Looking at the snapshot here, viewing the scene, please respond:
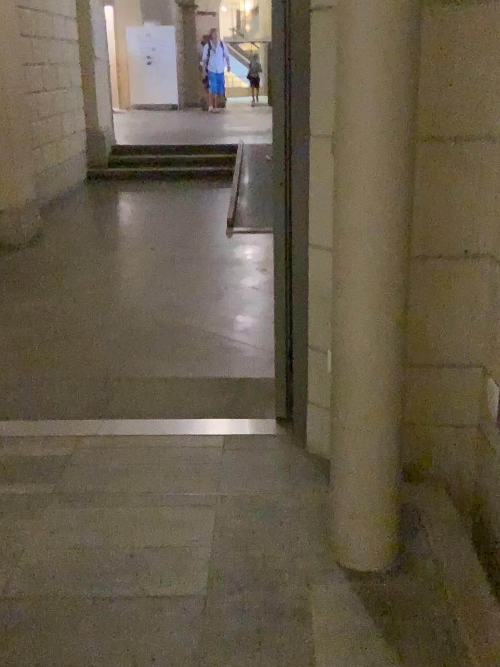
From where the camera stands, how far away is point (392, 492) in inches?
106

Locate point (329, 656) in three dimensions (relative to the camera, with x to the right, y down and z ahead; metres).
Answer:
(0.21, 0.84, 2.17)

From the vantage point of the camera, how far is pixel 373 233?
2203mm

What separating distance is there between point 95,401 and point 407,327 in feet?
5.06

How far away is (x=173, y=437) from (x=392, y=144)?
5.72 ft

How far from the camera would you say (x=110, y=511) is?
113 inches

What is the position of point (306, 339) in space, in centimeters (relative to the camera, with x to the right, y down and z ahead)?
(22, 2, 319)

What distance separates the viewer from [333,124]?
106 inches

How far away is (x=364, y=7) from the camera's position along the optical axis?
202 cm

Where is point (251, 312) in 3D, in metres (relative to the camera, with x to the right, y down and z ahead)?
(0.01, -0.13, 4.94)

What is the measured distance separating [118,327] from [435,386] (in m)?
2.26

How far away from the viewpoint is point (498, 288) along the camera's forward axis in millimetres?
2646

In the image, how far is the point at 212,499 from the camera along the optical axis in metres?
2.95

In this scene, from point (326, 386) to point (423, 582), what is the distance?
0.86 m

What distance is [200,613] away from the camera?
2.35 m

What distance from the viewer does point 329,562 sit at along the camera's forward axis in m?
2.57
